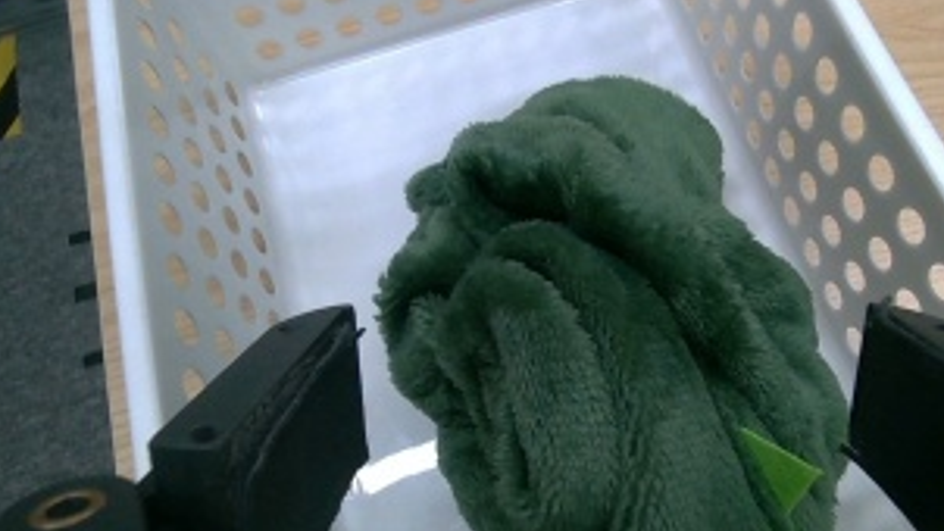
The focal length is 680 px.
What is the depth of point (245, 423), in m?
0.07
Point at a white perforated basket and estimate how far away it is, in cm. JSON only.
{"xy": [304, 51], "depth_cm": 23.3}
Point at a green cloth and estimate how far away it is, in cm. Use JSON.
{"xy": [595, 317], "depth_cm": 11.5}
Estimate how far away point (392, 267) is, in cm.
14.8
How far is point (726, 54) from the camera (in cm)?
21.1
